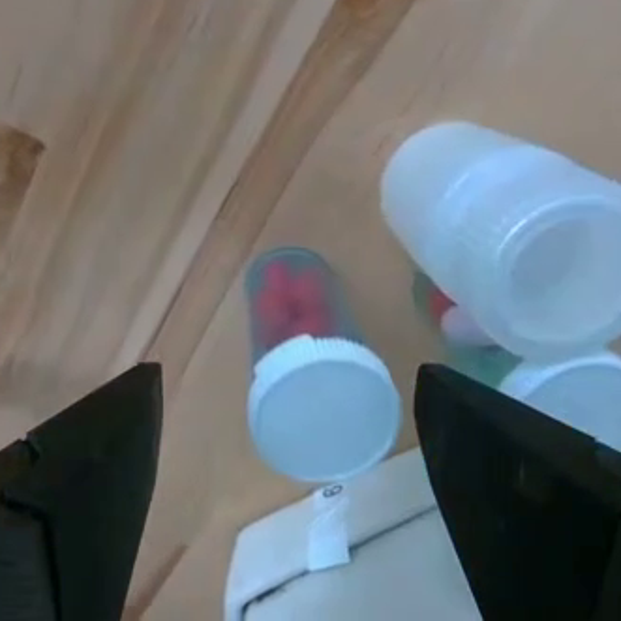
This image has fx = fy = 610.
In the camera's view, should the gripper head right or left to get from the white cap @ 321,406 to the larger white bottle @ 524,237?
right
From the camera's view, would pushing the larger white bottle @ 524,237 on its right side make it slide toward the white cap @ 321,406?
yes
